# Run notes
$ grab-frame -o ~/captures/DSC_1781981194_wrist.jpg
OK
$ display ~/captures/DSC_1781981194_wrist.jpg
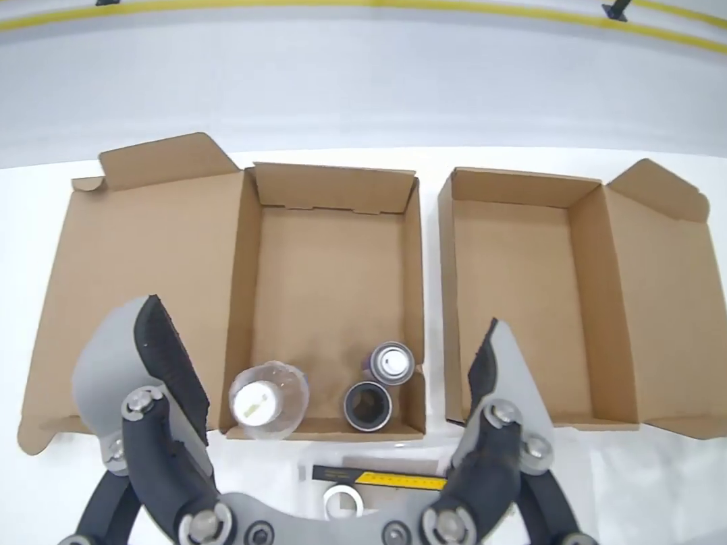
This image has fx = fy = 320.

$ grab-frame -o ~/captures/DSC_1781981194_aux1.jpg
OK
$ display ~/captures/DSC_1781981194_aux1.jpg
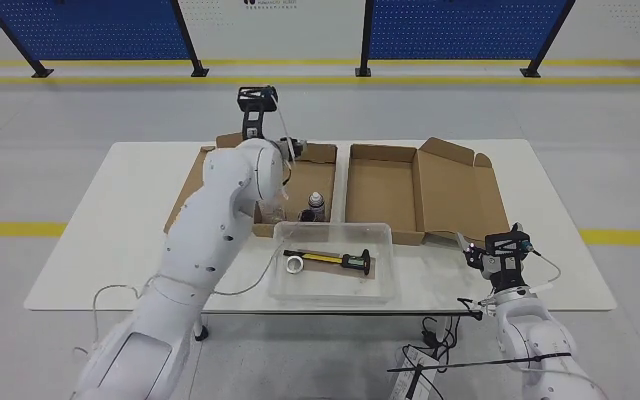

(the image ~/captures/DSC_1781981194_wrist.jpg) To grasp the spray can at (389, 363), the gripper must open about 0.046 metres.
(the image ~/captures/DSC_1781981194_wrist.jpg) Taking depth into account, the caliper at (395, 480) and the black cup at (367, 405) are 0.112 metres apart.
